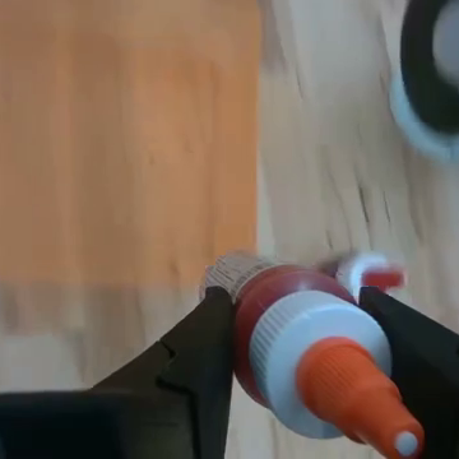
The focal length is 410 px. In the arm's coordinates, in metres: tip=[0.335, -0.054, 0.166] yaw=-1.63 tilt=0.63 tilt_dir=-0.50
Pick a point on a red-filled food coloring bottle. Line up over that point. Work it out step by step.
Red-filled food coloring bottle: pixel (302, 338)
Going straight down, the gripper lands at: (297, 302)
Offset right in the image ≈ -0.010 m
Offset up in the image ≈ -0.009 m
Image right, in the arm's axes = (cos(yaw), sin(yaw)) = (cos(-1.63), sin(-1.63)) = (-0.059, -0.998)
Image up, in the arm's axes = (-sin(yaw), cos(yaw)) = (0.998, -0.059)
Move = offset right · image right + offset up · image up = -0.010 · (-0.059, -0.998) + (-0.009) · (0.998, -0.059) = (-0.008, 0.011) m
Goal = tip + move = (0.335, -0.054) + (-0.008, 0.011) = (0.327, -0.043) m
Length of the move = √((-0.008)² + 0.011²) = 0.014 m
Lined up already (within 0.02 m)? 0.014 < 0.02, so yes
